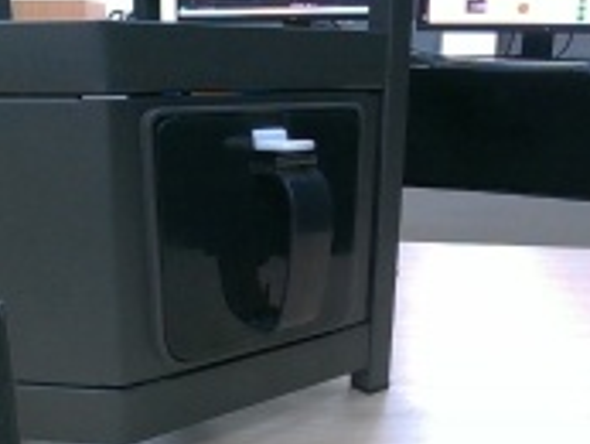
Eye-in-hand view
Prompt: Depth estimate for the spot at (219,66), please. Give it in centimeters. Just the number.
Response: 19.2

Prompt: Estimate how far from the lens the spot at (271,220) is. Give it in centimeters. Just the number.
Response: 19.7

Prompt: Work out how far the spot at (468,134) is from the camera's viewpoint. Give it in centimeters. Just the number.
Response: 97.7

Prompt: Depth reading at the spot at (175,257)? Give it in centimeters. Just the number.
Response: 18.7

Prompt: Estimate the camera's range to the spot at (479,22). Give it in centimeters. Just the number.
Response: 180.4

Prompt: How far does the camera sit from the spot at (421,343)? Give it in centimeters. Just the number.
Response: 30.7

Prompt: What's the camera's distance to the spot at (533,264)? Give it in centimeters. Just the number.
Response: 43.1

